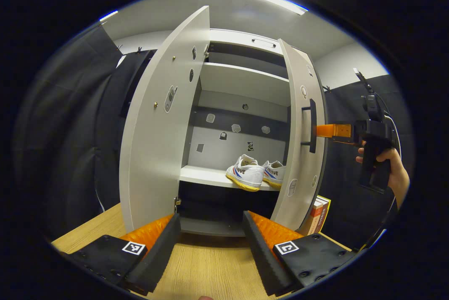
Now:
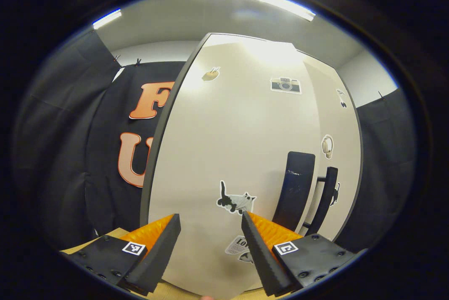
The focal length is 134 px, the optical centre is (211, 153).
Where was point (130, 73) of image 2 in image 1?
[132, 60]
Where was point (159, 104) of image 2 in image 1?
hidden
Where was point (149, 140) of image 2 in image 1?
hidden
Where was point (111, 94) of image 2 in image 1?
[115, 78]
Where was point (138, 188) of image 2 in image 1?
hidden
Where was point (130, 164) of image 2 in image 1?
hidden
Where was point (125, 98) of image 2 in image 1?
[128, 82]
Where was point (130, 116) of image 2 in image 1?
hidden
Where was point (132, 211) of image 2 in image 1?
hidden
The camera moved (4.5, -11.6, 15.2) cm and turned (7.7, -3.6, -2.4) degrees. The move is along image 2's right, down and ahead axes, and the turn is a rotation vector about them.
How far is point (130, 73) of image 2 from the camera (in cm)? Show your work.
Match in image 1: (132, 60)
Lens distortion: too large to triangulate
Depth: about 79.6 cm
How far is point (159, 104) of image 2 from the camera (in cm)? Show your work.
Match in image 1: hidden, so can't triangulate
Depth: about 75.1 cm
